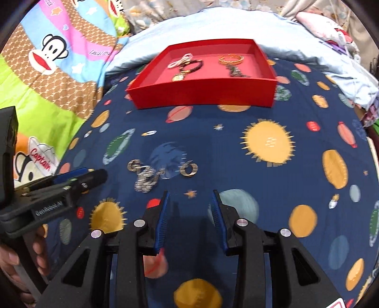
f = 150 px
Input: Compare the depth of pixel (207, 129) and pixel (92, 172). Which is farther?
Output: pixel (207, 129)
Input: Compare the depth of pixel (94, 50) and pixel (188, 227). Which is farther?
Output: pixel (94, 50)
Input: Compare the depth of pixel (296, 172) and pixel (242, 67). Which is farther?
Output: pixel (242, 67)
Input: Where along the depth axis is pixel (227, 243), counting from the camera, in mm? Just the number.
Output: 66
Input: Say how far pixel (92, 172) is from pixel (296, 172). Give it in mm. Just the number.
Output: 233
